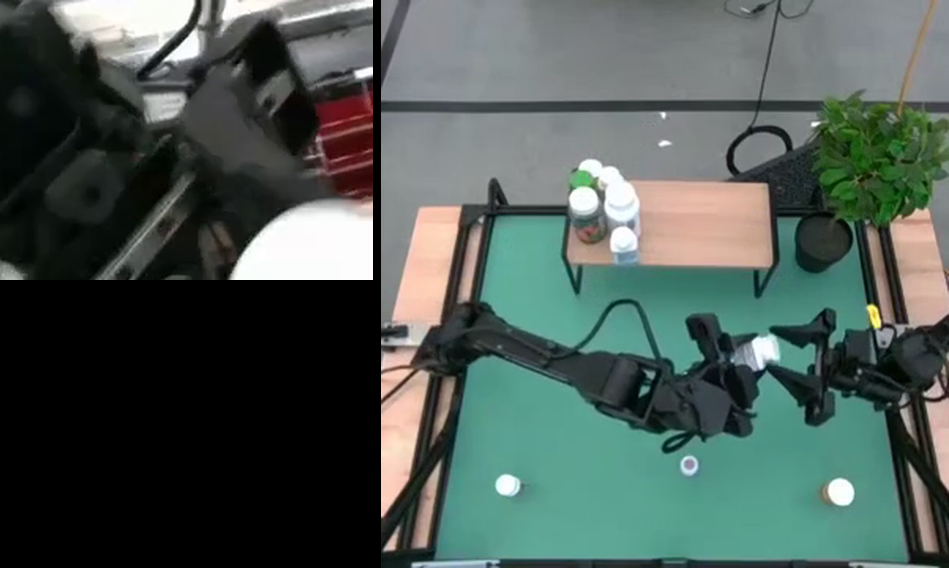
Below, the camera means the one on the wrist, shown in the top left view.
1. how far the point at (337, 40) from the point at (162, 252)
(in centimeters)
492.3 centimetres
2. Looking at this photo, what's the depth of the point at (225, 184)? (in centimeters)
16.1 centimetres
3. From where the camera sits, does the point at (95, 128) lie nearer than the point at (337, 40)?
Yes
4. Which one is more in the foreground, the point at (27, 161) or the point at (120, 40)?
The point at (27, 161)
5. Say the depth of the point at (264, 44). (in centimeters)
20.2 centimetres
6. How far back from the lens is the point at (162, 252)? (in centimeters)
18.3 centimetres
